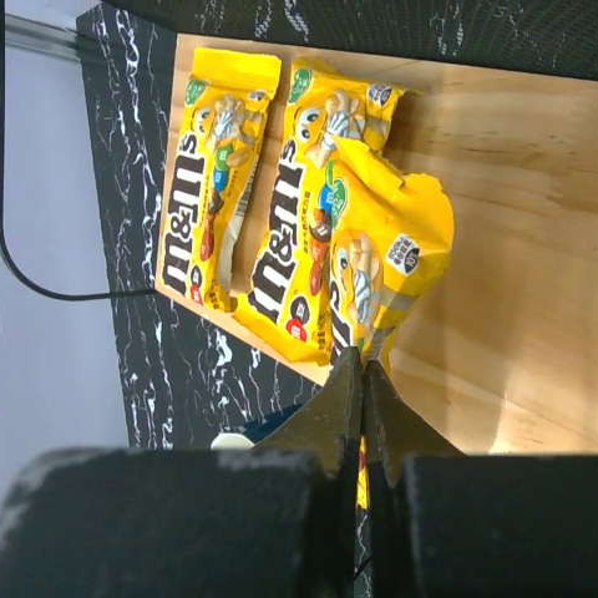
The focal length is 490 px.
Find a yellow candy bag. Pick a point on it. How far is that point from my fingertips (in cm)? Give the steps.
Where the fingertips would meet: pixel (362, 368), depth ≈ 14.9 cm
Yellow candy bag: pixel (232, 86), depth ≈ 23.3 cm
Ahead = object depth - fingertip depth = 23.3 - 14.9 = 8.4 cm
Right of the fingertips ≈ -6.4 cm
Down from the fingertips ≈ -12.4 cm
Total distance = sqrt(ahead^2 + right^2 + down^2) = sqrt(8.4^2 + (-6.4)^2 + (-12.4)^2) = 16.3 cm
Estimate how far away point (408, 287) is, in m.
0.13
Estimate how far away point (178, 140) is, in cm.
27.3
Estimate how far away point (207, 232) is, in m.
0.23
